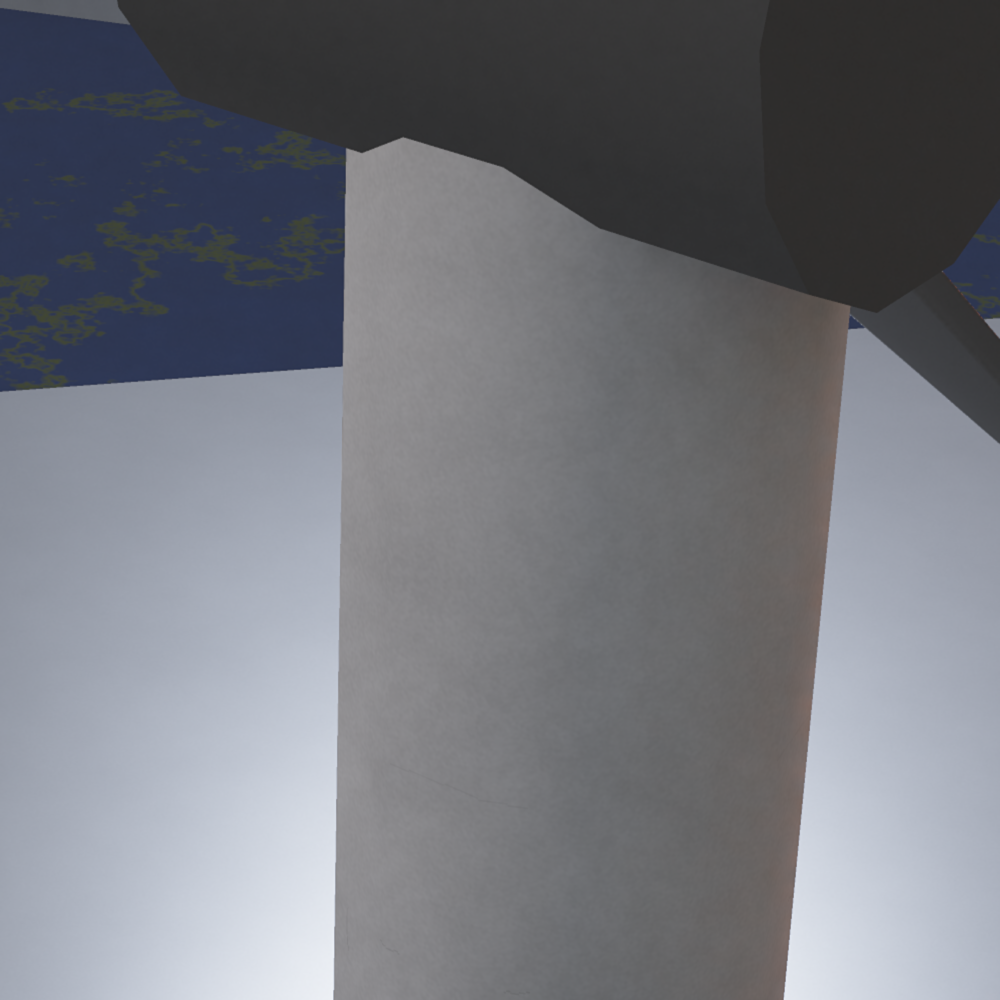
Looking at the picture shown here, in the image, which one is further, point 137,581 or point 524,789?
point 137,581

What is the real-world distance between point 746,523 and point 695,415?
2.0 cm

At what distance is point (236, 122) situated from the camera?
3.553 m

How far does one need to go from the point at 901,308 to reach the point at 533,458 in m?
0.363

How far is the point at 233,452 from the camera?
4.127 ft

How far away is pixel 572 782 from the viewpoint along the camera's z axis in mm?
436

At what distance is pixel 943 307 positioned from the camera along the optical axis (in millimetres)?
756

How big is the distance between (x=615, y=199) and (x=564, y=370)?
0.028 m

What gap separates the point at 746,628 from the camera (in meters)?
0.434

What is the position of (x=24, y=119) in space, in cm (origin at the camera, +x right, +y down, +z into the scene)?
(-50.0, -40.0, 352.9)

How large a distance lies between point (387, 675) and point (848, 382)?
0.915 meters

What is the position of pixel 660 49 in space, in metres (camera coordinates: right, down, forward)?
(0.017, -0.049, 0.364)

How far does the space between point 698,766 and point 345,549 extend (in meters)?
0.055

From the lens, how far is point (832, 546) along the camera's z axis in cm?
121.6

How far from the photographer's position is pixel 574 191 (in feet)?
1.286

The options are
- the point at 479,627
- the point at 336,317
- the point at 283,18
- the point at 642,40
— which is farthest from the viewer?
the point at 336,317

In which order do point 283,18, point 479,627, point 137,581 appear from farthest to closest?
point 137,581 > point 479,627 > point 283,18

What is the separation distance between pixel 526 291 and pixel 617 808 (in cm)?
7.5

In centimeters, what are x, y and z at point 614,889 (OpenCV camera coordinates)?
(1.5, 5.2, 44.5)

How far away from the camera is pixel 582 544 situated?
16.49 inches

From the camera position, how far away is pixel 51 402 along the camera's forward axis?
1.287m

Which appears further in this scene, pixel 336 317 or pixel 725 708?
pixel 336 317

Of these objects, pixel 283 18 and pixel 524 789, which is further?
pixel 524 789
